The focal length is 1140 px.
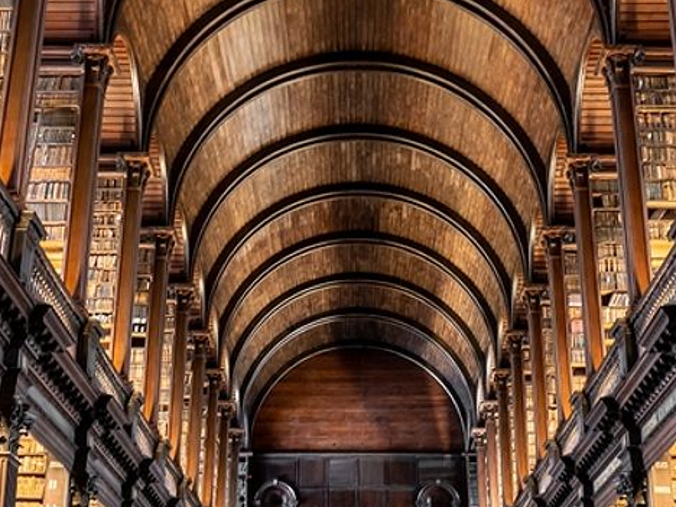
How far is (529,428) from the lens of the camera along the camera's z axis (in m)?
19.2

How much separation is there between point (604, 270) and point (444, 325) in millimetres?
12592

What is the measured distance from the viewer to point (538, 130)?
1737 cm

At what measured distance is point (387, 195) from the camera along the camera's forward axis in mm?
22808

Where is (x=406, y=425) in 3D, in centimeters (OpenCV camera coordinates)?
(173, 433, 2843)

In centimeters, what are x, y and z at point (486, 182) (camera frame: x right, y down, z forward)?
(261, -124, 2000)

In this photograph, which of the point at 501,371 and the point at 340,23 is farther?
the point at 501,371

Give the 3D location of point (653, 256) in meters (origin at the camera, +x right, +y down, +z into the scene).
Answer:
(3.32, 0.03, 11.88)

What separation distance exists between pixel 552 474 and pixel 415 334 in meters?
13.1

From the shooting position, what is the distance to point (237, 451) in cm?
2672

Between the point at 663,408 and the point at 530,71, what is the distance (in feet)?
23.8

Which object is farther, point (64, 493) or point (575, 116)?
point (575, 116)

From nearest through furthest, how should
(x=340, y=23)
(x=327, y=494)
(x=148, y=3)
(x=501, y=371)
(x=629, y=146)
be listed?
(x=629, y=146) < (x=148, y=3) < (x=340, y=23) < (x=501, y=371) < (x=327, y=494)

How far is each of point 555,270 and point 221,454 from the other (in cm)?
1061

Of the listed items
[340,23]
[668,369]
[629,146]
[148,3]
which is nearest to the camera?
[668,369]

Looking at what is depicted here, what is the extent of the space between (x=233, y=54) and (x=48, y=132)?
215 inches

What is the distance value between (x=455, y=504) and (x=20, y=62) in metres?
20.1

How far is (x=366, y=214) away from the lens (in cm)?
2432

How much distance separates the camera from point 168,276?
1888 centimetres

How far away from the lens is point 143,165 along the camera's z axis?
1488cm

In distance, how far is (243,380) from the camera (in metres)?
27.2

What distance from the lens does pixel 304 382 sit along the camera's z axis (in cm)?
2918

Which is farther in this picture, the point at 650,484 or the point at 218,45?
the point at 218,45
